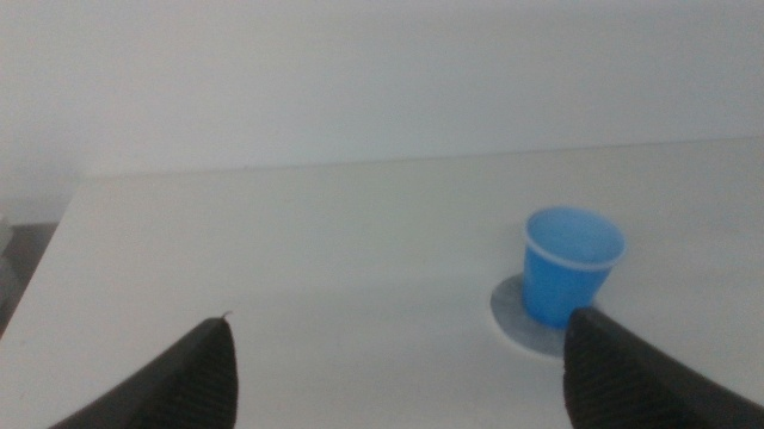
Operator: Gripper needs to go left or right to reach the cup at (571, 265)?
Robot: right
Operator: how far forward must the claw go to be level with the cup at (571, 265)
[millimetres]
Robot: 216 millimetres
